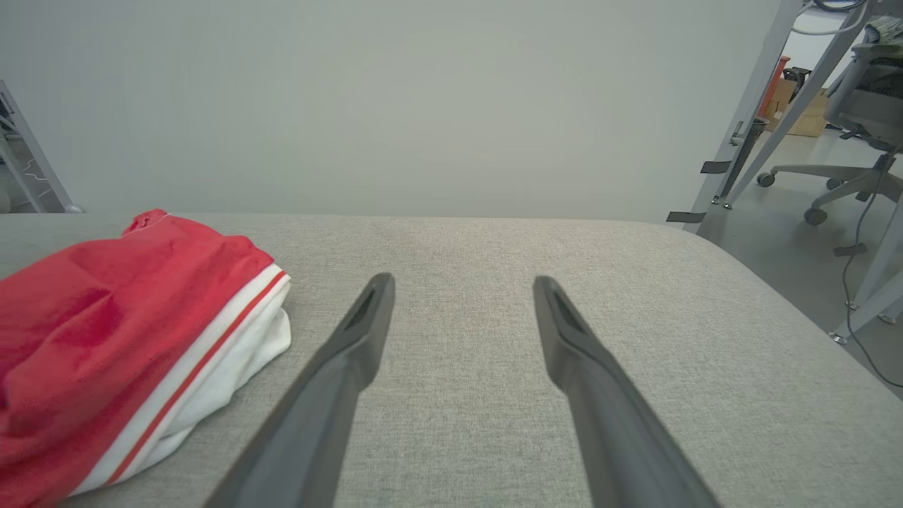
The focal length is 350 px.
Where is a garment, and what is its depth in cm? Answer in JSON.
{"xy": [106, 339], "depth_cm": 14.1}
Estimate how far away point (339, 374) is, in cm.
7.3
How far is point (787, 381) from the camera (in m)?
0.22
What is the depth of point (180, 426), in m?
0.16
